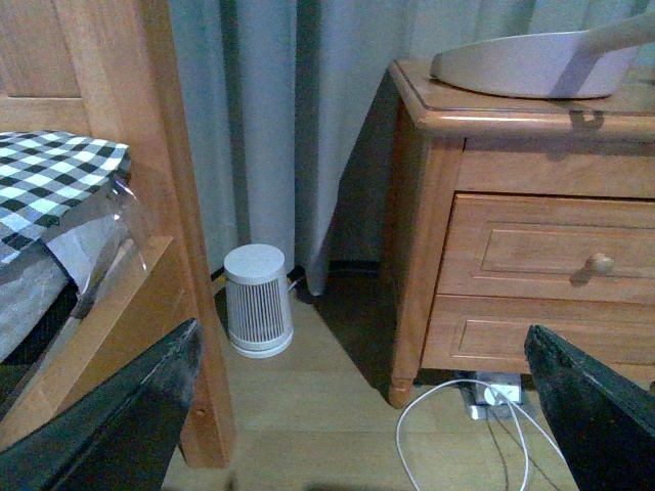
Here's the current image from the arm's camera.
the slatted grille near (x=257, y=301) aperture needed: 105 mm.
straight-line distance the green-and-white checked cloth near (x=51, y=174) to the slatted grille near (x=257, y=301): 507 mm.
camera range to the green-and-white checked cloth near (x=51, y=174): 291 mm.
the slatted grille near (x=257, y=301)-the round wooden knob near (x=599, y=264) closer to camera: The round wooden knob.
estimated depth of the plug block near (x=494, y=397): 725 mm.
